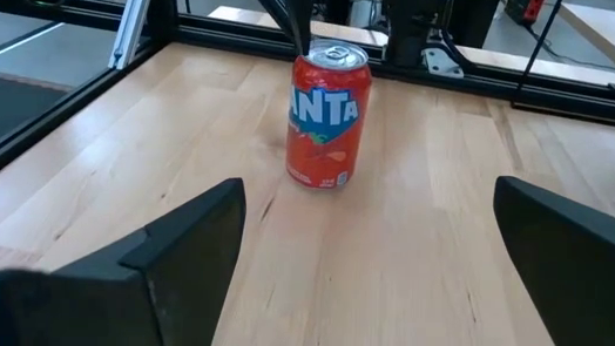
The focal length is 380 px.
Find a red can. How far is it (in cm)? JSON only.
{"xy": [330, 86], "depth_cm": 28.4}
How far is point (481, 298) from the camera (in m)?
0.275
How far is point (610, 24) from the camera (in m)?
0.390
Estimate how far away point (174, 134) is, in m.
0.387
